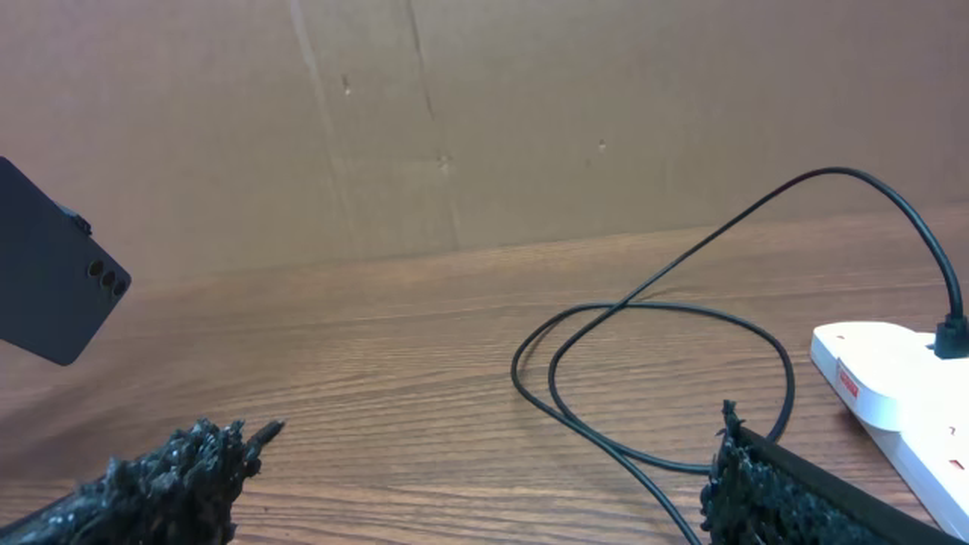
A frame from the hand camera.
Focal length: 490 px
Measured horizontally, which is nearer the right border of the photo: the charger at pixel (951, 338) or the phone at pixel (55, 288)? The charger
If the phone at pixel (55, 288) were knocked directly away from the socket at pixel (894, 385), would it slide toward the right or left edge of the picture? Left
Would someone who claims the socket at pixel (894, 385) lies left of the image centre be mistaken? Yes
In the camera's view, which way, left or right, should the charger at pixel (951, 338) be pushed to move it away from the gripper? Right
